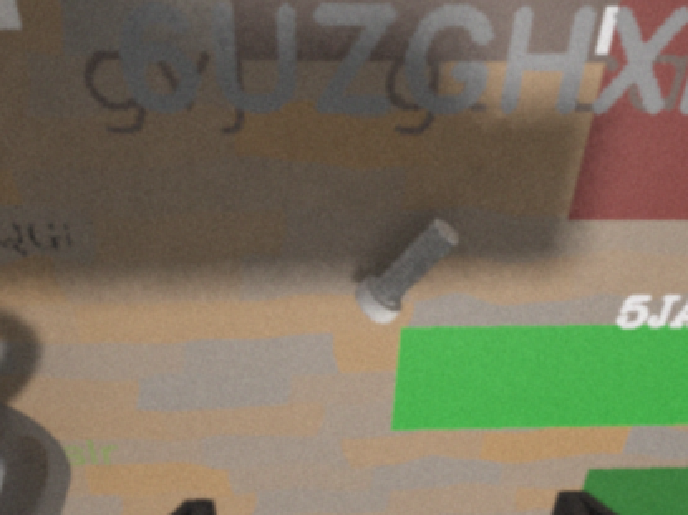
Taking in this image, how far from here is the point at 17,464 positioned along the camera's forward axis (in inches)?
6.75

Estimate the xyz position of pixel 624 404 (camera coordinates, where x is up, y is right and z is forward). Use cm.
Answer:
(-4.6, 8.7, 23.2)

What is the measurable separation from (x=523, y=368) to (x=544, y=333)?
0.046 feet

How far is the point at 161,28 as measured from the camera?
0.519ft

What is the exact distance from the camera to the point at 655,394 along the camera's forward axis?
23.0cm

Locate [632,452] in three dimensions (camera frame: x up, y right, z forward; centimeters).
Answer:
(-6.5, 9.5, 24.6)

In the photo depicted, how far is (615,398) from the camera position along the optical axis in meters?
0.23

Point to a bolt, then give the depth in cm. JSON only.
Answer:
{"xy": [405, 272], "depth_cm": 18.7}

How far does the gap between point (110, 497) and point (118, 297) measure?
86 millimetres

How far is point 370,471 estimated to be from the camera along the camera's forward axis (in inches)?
9.63

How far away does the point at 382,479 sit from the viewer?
0.811 feet

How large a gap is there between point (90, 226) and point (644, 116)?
13.5cm

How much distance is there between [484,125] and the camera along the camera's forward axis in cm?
17.5

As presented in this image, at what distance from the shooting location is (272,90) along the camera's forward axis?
16.7 cm
